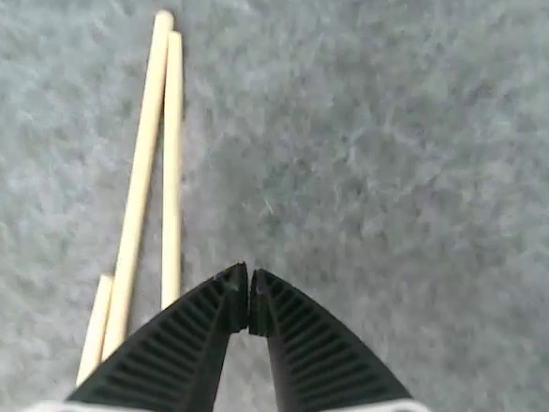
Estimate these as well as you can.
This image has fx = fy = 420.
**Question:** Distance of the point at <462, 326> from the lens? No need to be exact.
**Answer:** approximately 124 millimeters

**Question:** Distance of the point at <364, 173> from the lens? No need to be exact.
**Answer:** approximately 124 millimeters

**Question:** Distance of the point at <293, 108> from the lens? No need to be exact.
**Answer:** approximately 126 millimeters

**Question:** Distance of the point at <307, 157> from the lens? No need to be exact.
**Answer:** approximately 127 millimeters

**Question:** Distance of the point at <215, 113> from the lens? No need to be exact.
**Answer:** approximately 131 millimeters

